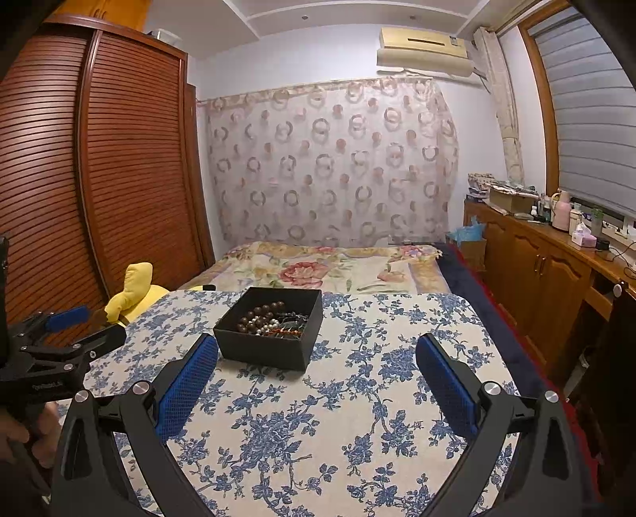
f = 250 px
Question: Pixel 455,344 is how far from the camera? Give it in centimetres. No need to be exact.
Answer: 31 centimetres

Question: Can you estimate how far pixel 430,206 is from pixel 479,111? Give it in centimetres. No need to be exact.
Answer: 113 centimetres

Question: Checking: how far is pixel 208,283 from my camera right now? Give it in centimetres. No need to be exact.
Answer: 111 centimetres

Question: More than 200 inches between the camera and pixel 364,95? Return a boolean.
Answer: False

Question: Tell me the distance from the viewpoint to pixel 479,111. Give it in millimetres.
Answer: 1551 millimetres

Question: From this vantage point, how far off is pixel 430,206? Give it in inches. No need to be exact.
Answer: 78 inches

